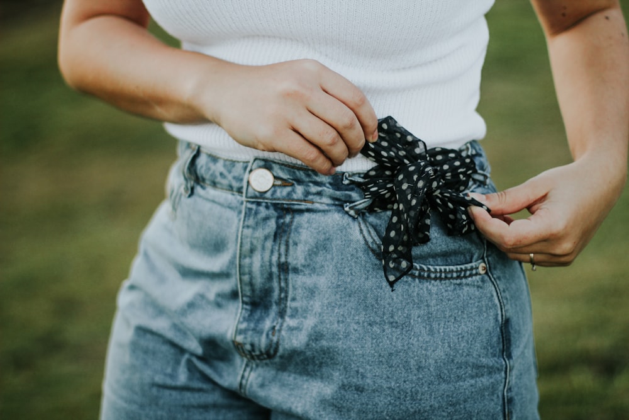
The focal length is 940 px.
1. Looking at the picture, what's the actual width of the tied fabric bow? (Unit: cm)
14.2
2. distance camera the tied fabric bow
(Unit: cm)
83.0
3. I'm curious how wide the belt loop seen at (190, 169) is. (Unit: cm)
1.1
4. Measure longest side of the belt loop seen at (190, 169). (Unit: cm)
5.1
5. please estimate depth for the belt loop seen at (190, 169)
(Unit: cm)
92.4
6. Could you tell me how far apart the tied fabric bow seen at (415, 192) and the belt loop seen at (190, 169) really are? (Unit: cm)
23.3
